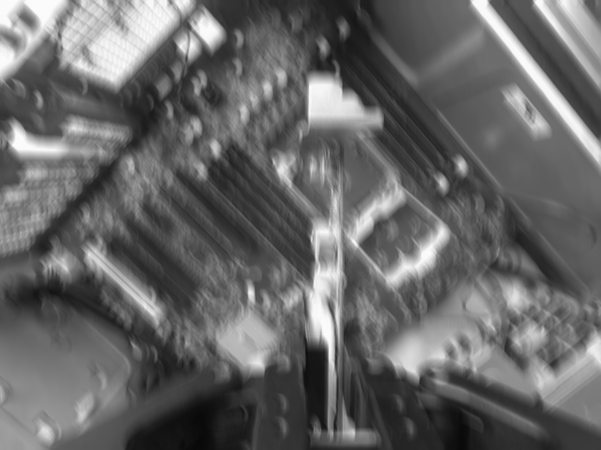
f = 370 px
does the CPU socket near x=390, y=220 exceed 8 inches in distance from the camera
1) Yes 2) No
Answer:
1
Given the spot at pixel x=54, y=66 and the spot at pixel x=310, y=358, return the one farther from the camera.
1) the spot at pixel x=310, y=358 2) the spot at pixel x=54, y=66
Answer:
2
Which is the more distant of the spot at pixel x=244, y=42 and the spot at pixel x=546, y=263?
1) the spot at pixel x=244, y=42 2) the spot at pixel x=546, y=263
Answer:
2
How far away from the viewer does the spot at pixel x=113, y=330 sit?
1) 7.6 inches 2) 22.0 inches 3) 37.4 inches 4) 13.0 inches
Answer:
4
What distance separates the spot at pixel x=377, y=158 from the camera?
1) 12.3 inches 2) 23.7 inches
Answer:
1
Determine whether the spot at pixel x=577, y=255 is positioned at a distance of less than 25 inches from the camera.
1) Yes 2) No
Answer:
1
